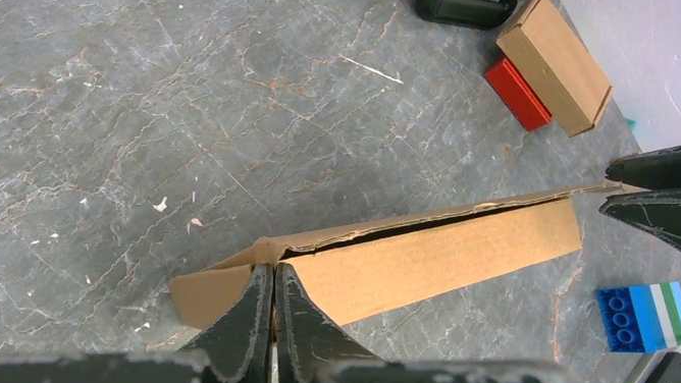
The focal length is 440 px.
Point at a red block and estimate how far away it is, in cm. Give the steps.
Pixel: (516, 93)
Edges: (493, 64), (542, 127)
Size in the image = √((542 − 493)² + (127 − 64)²) = 80 px
Real size ≈ 8.4 cm
Distance from the camera = focal length × real size ÷ size in the image = 440 × 8.4 ÷ 80 = 46.2 cm
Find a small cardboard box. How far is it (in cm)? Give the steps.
Pixel: (555, 59)
Edges: (516, 13), (599, 118)
Size in the image = √((599 − 516)² + (118 − 13)²) = 134 px
Real size ≈ 13.6 cm
Distance from the camera = focal length × real size ÷ size in the image = 440 × 13.6 ÷ 134 = 44.7 cm
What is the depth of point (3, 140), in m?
0.255
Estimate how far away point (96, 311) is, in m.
0.255
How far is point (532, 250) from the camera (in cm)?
22.5
